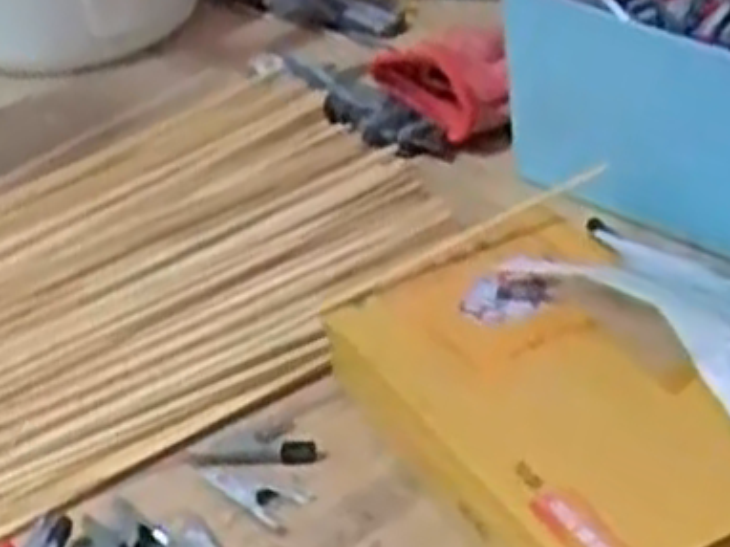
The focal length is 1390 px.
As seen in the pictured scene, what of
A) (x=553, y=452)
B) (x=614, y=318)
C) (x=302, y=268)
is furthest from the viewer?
(x=302, y=268)

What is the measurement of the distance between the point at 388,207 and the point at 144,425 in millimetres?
163

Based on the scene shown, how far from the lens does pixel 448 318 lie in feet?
1.623

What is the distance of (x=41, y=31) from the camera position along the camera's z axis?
0.802 meters

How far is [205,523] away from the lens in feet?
1.566

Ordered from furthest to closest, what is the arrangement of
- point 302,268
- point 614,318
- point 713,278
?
point 302,268, point 713,278, point 614,318

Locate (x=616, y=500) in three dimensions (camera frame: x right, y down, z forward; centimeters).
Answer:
(7.3, 6.6, 40.6)

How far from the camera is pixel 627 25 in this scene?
0.542 metres

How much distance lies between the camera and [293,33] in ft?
2.626

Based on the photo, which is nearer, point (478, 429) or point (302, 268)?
point (478, 429)

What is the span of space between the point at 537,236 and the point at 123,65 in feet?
1.176

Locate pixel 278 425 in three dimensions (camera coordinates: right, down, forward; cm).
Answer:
(-3.2, 5.6, 51.4)

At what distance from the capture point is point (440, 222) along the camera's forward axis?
0.610 meters

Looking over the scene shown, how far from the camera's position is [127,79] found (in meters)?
0.790

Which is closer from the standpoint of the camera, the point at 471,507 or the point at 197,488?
the point at 471,507

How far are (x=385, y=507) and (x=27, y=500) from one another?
12.8cm

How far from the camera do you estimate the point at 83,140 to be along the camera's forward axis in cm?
70.9

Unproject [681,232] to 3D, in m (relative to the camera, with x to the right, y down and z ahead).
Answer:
(0.130, -0.017, 0.575)

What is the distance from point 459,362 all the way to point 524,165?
182 millimetres

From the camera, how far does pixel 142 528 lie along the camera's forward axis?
0.470m

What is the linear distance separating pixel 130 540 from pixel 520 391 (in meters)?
0.139

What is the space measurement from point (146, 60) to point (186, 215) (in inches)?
8.22

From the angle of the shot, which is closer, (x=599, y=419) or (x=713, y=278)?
(x=599, y=419)
